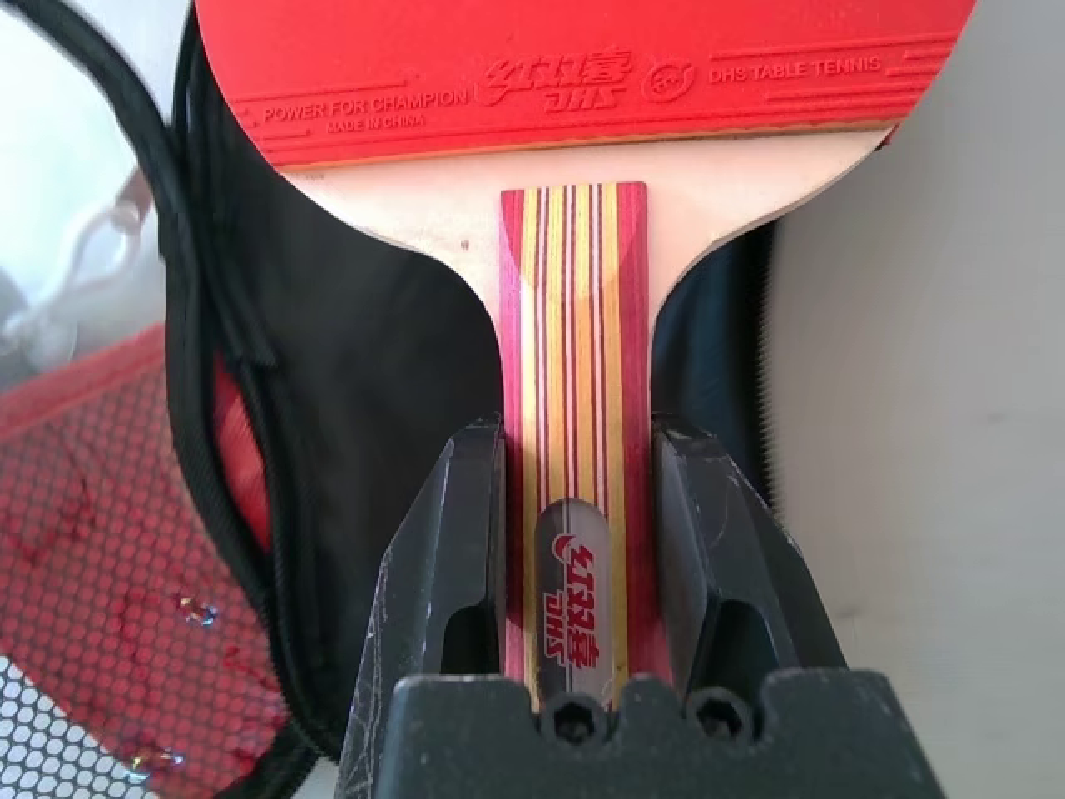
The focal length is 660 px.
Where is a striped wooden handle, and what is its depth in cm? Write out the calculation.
Location: (574, 337)
Edges: (508, 444), (648, 442)
Span in pixels = sqrt((648 - 508)**2 + (444 - 442)**2) = 140 px
Real span ~ 2.3 cm
Distance = focal length * real span / span in pixels = 660 * 2.3 / 140 = 10.8 cm
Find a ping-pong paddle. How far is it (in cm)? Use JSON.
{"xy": [341, 87], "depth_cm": 11.3}
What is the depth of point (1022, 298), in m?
0.141
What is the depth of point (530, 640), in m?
0.107
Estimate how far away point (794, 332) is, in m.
0.153
